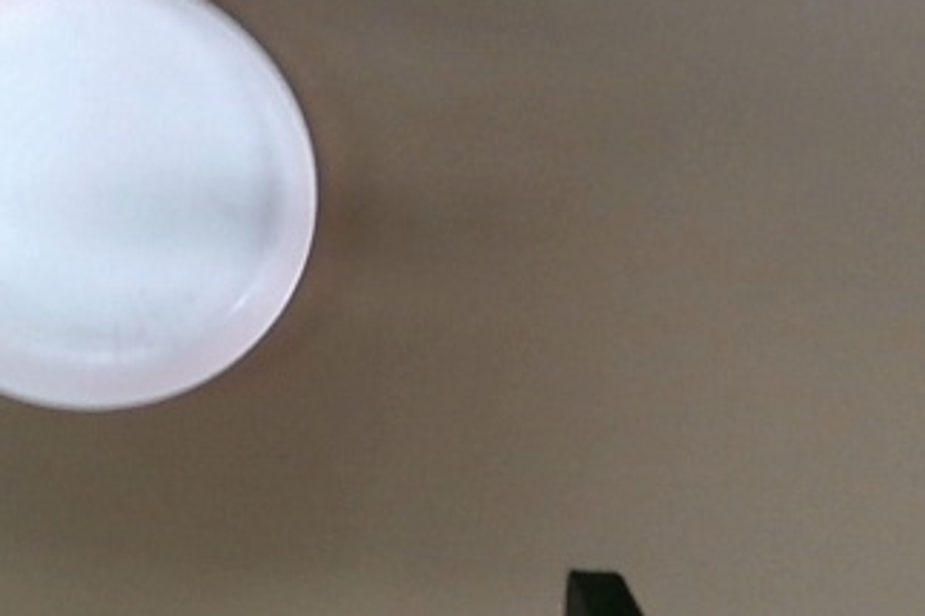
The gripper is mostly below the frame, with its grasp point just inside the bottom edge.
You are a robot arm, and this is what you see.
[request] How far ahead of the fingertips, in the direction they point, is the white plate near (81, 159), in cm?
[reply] 29.3
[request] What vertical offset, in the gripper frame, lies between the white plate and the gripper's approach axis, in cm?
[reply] up by 4.0
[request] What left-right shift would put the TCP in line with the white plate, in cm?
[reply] left by 8.4
